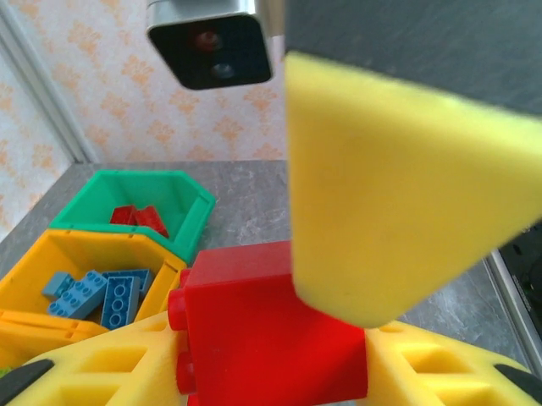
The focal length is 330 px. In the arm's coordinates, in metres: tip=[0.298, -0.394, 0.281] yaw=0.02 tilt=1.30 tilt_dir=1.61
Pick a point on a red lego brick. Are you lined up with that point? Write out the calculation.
Red lego brick: pixel (271, 330)
Where the gripper would land, going straight down: (271, 326)
Offset right in the image ≈ 0.002 m
Offset up in the image ≈ -0.011 m
Image right, in the arm's axes = (cos(yaw), sin(yaw)) = (cos(0.02), sin(0.02)) = (1.000, 0.020)
Image up, in the arm's axes = (-sin(yaw), cos(yaw)) = (-0.020, 1.000)
Move = offset right · image right + offset up · image up = 0.002 · (1.000, 0.020) + (-0.011) · (-0.020, 1.000) = (0.002, -0.011) m
New position = tip + move = (0.298, -0.394) + (0.002, -0.011) = (0.300, -0.405) m
Length of the move = √(0.002² + (-0.011)²) = 0.011 m
Lined up (within 0.02 m)? 0.011 < 0.02, so yes
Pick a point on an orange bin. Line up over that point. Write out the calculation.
Orange bin: pixel (34, 254)
Where the gripper would land, going straight down: (271, 326)
Offset right in the image ≈ -0.304 m
Offset up in the image ≈ 0.208 m
Image right, in the arm's axes = (cos(yaw), sin(yaw)) = (cos(0.02), sin(0.02)) = (1.000, 0.020)
Image up, in the arm's axes = (-sin(yaw), cos(yaw)) = (-0.020, 1.000)
Move = offset right · image right + offset up · image up = -0.304 · (1.000, 0.020) + 0.208 · (-0.020, 1.000) = (-0.308, 0.202) m
New position = tip + move = (0.298, -0.394) + (-0.308, 0.202) = (-0.010, -0.192) m
Length of the move = √((-0.308)² + 0.202²) = 0.368 m
Lined up before the move (within 0.02 m)? 0.368 ≥ 0.02, so no
